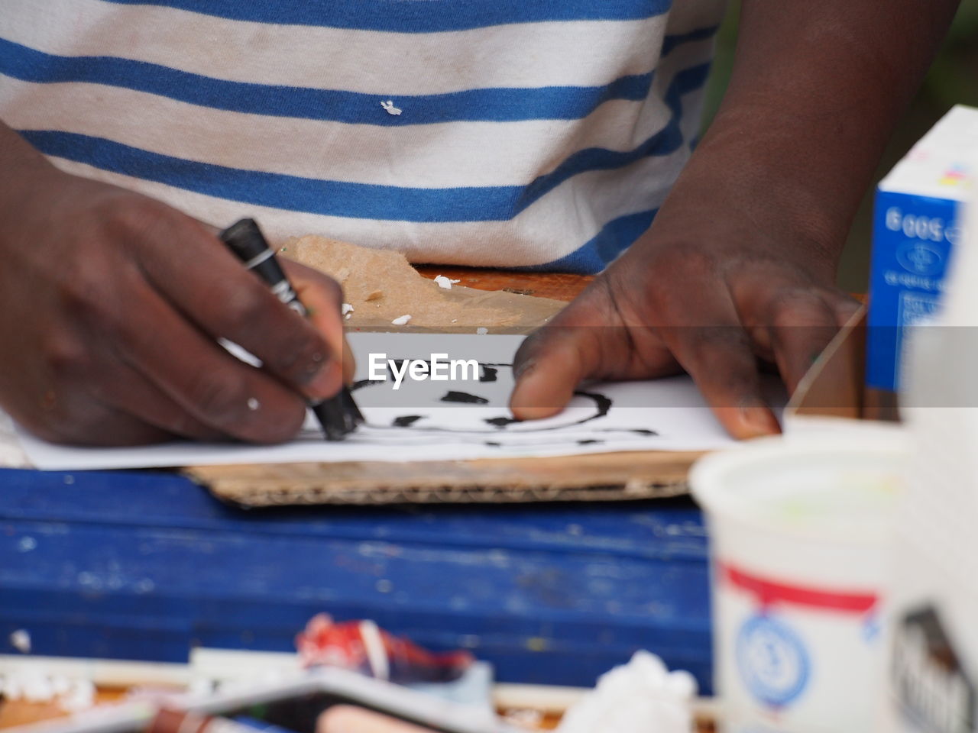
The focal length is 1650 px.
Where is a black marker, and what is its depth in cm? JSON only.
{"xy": [276, 279], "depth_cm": 71.7}
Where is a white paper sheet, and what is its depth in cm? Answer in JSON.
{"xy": [444, 421], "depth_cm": 75.1}
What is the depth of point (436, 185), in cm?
98.4
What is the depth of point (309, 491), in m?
0.64
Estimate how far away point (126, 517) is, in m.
0.64
